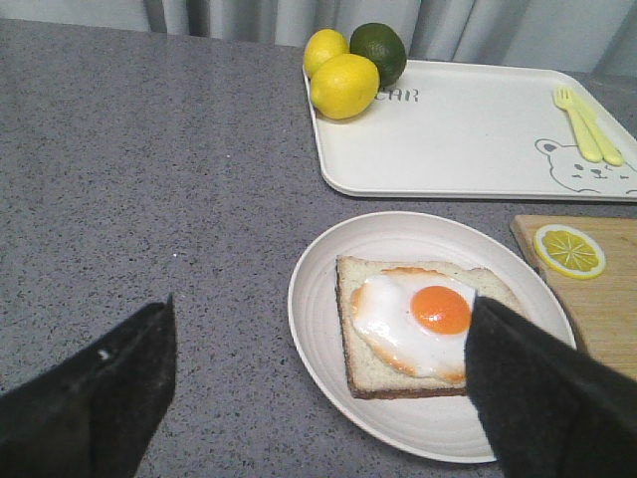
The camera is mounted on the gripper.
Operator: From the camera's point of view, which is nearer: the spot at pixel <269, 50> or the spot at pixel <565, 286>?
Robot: the spot at pixel <565, 286>
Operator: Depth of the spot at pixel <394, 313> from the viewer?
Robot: 33.1 centimeters
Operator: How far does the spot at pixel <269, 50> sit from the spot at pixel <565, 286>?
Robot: 45.9 centimeters
